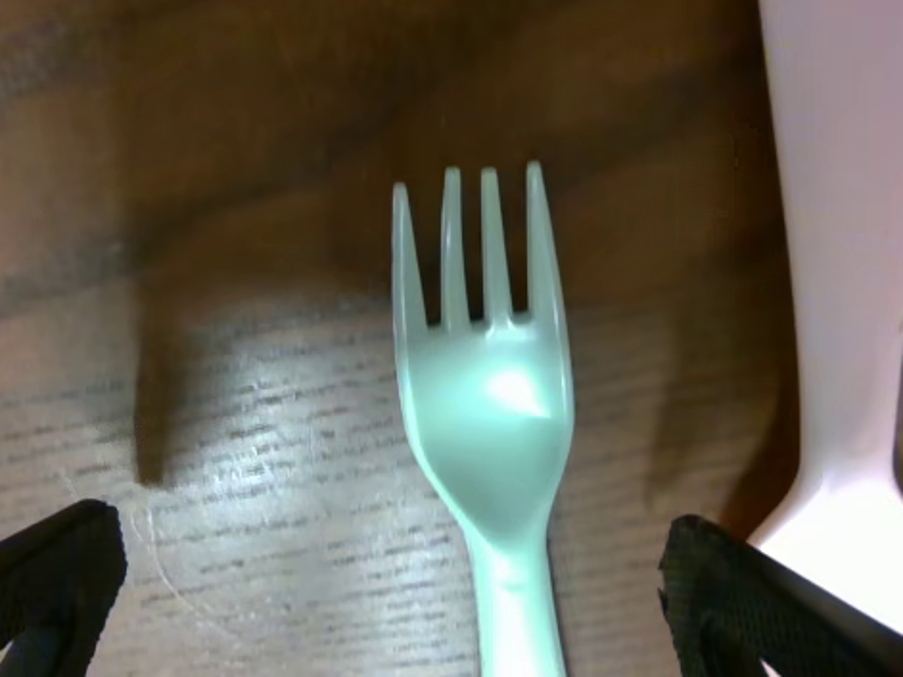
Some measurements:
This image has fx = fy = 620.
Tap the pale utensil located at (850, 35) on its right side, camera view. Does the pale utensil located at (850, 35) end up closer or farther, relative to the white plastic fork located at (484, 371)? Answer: closer
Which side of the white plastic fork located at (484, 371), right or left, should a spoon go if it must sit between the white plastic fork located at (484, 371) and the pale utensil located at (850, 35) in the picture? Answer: right
